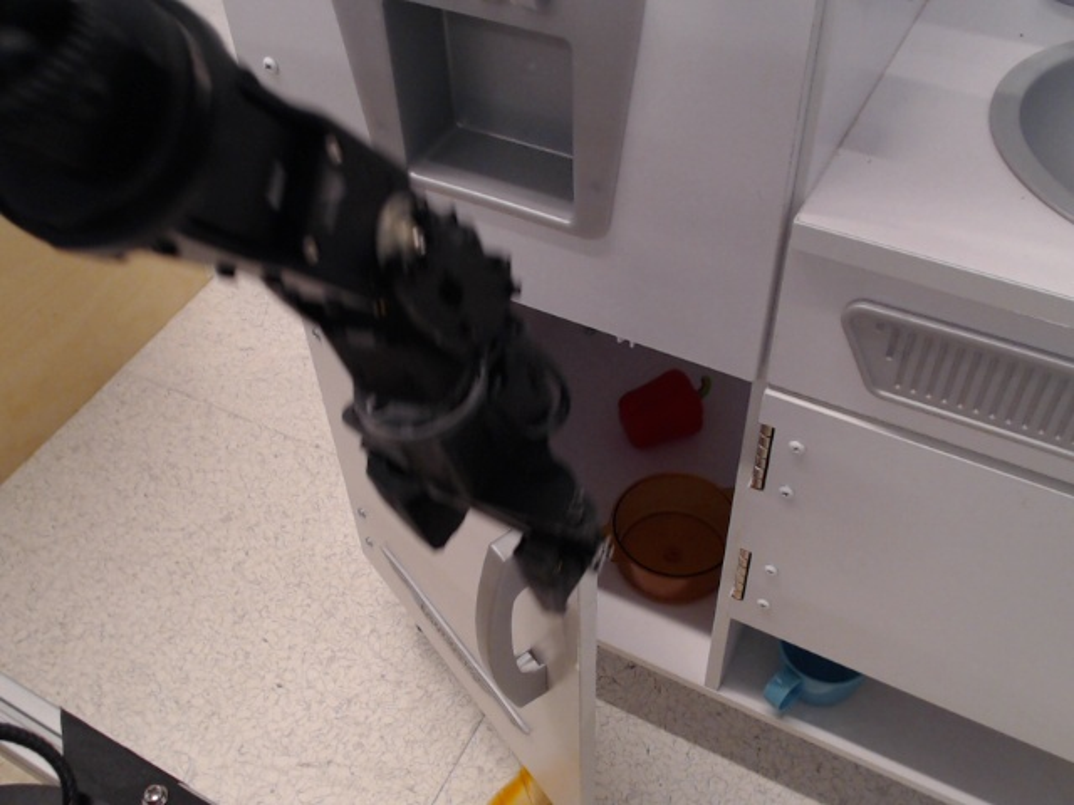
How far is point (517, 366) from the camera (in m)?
0.308
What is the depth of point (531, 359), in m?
0.313
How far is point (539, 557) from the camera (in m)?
0.321
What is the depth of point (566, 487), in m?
0.316
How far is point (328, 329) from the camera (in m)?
0.267
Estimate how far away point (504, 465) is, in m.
0.323
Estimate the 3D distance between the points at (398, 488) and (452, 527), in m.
0.045
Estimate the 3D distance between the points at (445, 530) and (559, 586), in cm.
7.1
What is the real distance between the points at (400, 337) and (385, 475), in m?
0.103
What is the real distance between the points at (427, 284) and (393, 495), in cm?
13.2
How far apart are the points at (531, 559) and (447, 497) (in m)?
0.033
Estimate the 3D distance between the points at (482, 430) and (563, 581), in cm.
6.2
